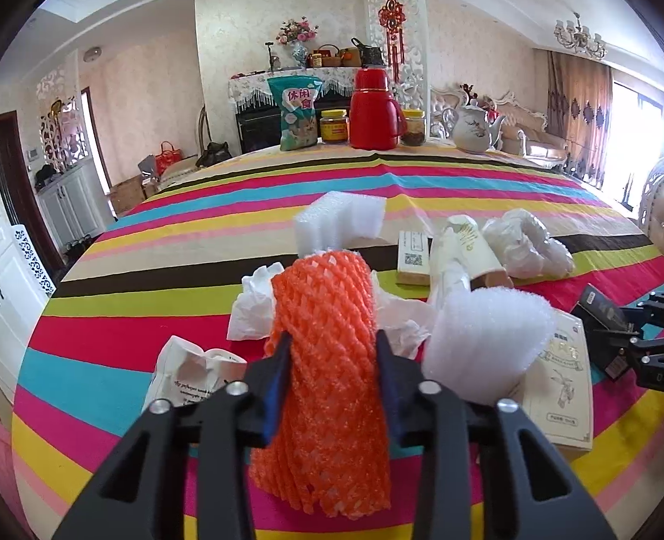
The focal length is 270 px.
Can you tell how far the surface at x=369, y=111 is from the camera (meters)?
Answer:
approx. 0.600 meters
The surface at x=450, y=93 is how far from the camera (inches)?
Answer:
approx. 101.4 inches
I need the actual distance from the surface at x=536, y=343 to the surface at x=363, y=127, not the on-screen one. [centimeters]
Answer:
approx. 67.7 centimeters
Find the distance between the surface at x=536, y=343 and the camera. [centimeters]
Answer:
approx. 9.0 centimeters
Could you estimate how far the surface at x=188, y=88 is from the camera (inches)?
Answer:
approx. 102.1 inches
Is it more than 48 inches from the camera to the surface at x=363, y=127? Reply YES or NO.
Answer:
NO
